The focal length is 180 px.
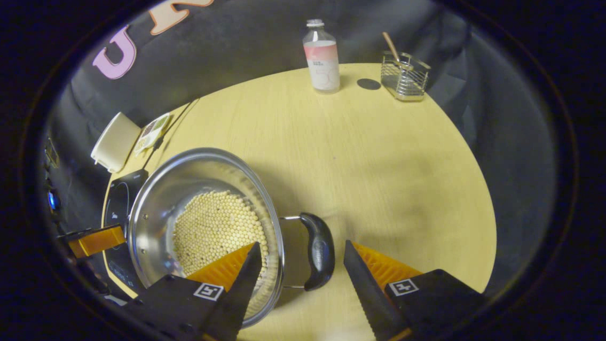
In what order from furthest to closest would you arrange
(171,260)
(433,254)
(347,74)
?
(347,74) > (171,260) > (433,254)

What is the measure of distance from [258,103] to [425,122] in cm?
35.4

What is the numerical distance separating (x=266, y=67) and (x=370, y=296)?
553mm

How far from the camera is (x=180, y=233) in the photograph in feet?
0.711

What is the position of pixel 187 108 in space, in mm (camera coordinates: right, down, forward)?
(-376, -235, 436)

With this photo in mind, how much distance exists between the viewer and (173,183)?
0.695 feet

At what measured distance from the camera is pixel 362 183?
22.0 centimetres

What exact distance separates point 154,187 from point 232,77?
0.411 meters

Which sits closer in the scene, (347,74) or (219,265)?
(219,265)

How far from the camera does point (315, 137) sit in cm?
27.3

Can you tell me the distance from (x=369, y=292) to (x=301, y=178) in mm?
186

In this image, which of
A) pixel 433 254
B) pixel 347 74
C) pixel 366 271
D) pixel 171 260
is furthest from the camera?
pixel 347 74

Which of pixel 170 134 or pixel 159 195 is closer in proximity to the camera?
pixel 159 195

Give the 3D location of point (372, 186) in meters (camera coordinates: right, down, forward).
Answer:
(0.094, 0.024, 0.214)

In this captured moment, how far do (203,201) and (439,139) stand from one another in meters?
0.422

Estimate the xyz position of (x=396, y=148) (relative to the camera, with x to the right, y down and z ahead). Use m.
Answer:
(0.145, -0.039, 0.236)

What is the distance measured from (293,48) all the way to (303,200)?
43.1 cm

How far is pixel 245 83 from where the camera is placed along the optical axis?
1.416ft

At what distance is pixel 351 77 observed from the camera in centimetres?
35.6

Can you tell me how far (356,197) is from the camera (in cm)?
21.1

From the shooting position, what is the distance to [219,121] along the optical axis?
1.148 ft

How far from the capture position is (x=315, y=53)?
24.1 centimetres
